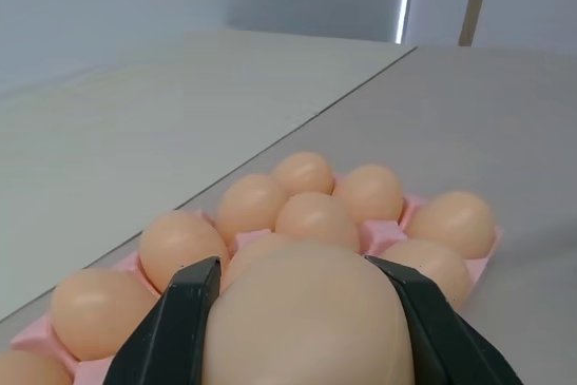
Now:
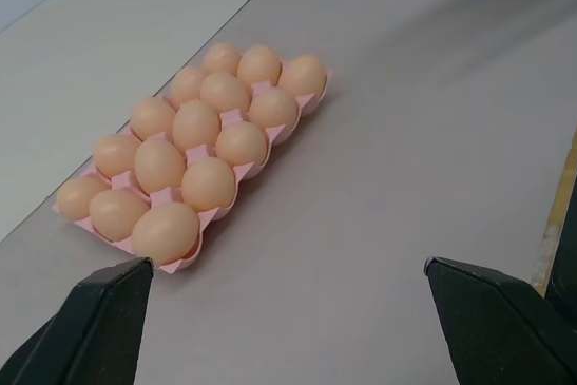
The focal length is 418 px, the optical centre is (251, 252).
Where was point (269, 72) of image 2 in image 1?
[391, 208]
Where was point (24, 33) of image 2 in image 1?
[22, 110]
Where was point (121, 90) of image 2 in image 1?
[130, 194]
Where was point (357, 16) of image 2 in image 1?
[471, 158]
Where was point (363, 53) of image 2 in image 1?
[502, 205]
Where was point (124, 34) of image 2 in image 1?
[148, 129]
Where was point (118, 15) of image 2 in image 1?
[144, 110]
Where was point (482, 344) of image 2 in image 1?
on the gripper
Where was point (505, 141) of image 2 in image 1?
out of view
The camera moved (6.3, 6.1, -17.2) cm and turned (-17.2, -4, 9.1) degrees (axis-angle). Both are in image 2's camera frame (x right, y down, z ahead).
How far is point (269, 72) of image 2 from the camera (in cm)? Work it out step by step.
Same point in image 1: (391, 208)
Lens distortion: small
Without the rotation = (391, 208) rotated by (17.2, 4, -9.1) degrees = (418, 42)
Disparity in x = 418 - 269 = 149 px
Pixels from centre = 418 - 251 = 167 px
Depth = (focal length * move right - pixels from centre * move ahead) / disparity = (418 * 6.3 - 167 * (-17.2)) / 149 = (2633.4 - (-2872.4)) / 149 = 5505.8 / 149 = 37.0 cm
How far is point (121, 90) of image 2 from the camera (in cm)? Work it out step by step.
Same point in image 1: (130, 194)
Lens distortion: small
Without the rotation = (130, 194) rotated by (17.2, 4, -9.1) degrees = (134, 79)
Disparity in x = 134 - 121 = 13 px
Pixels from centre = 134 - 251 = -117 px
Depth = (focal length * move right - pixels from centre * move ahead) / disparity = (418 * 6.3 - (-117) * (-17.2)) / 13 = (2633.4 - 2012.4) / 13 = 621 / 13 = 47.8 cm
